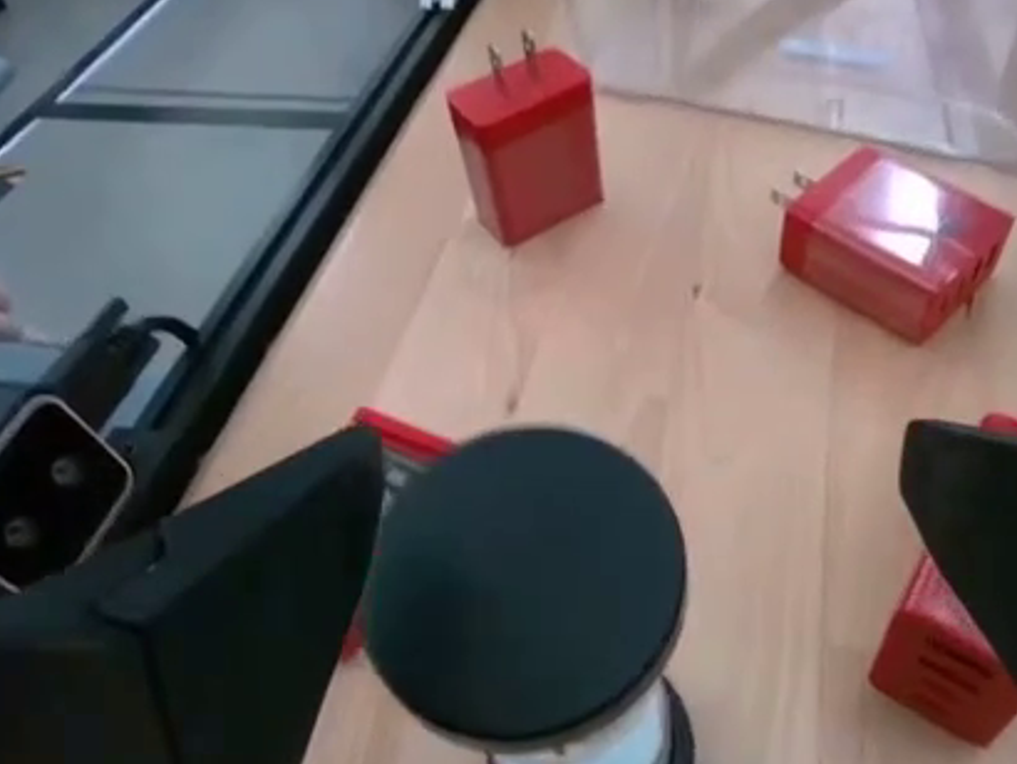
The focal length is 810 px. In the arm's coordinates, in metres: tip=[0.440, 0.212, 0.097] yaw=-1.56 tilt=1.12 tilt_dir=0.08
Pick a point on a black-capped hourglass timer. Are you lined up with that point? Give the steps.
Black-capped hourglass timer: at (527, 564)
Spot straight below the gripper: (660, 509)
Error right in the image ≈ -0.019 m
Error up in the image ≈ -0.007 m
Image right, in the arm's axes = (cos(yaw), sin(yaw)) = (cos(-1.56), sin(-1.56)) = (0.011, -1.000)
Image up, in the arm's axes = (-sin(yaw), cos(yaw)) = (1.000, 0.011)
Move = error right × image right + error up × image up = -0.019 × (0.011, -1.000) + (-0.007) × (1.000, 0.011) = (-0.007, 0.019) m
Goal = tip + move = (0.440, 0.212) + (-0.007, 0.019) = (0.433, 0.231) m
Length of the move = √((-0.007)² + 0.019²) = 0.02025 m
Lined up (within 0.02 m)? 0.02025 ≥ 0.02, so no
